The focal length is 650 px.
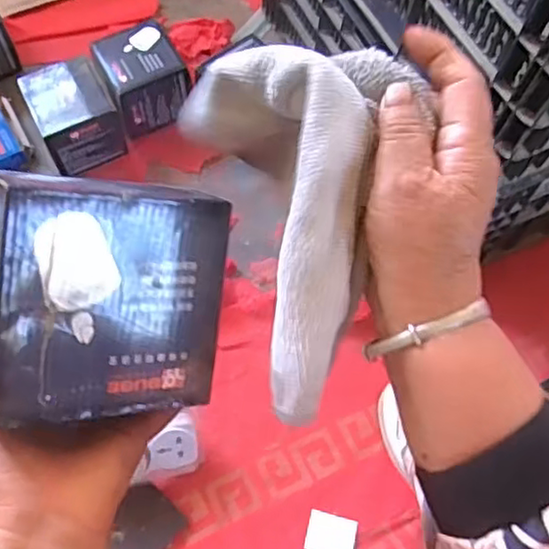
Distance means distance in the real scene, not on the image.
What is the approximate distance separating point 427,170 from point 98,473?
0.212 meters

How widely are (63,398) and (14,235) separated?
0.082 meters

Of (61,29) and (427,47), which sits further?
(61,29)

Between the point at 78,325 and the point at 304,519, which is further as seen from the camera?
the point at 304,519

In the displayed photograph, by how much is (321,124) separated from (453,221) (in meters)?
0.072

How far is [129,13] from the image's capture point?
3.735 feet

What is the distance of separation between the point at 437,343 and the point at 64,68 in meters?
0.814

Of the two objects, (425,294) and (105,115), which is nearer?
(425,294)

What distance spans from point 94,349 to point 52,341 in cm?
2.1

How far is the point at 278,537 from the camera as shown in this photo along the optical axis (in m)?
0.770

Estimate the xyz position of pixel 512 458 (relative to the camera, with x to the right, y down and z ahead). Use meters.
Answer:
(0.104, 0.081, 0.295)

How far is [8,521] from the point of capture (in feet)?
0.953

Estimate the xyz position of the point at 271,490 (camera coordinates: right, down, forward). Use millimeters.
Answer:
(-4, 259, 791)

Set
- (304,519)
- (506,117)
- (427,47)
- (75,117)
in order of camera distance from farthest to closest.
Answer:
(75,117), (304,519), (506,117), (427,47)

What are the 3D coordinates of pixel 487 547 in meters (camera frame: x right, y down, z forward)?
(0.089, 0.114, 0.283)

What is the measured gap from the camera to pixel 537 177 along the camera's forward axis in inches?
29.31

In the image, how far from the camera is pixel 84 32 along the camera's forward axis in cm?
110.9

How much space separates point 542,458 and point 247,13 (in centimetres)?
100.6

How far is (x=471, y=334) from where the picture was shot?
0.940 ft

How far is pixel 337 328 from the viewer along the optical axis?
30.4 centimetres

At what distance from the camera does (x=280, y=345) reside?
0.302m

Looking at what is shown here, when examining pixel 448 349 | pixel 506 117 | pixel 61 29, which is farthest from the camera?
pixel 61 29

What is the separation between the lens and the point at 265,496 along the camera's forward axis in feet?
2.581
